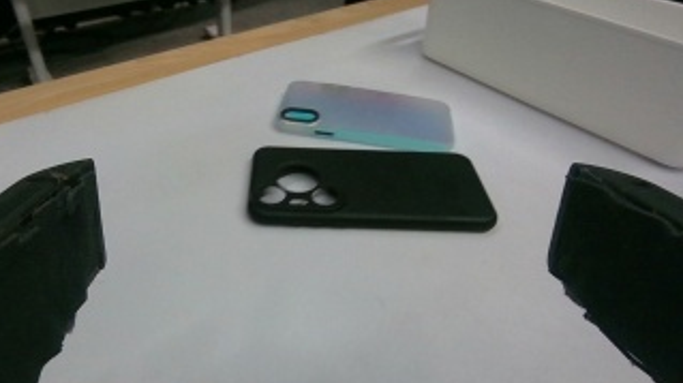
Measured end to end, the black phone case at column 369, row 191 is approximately 6.4 inches.
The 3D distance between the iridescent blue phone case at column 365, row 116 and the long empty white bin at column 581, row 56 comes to 7.1 inches.
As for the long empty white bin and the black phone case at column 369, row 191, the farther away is the long empty white bin.
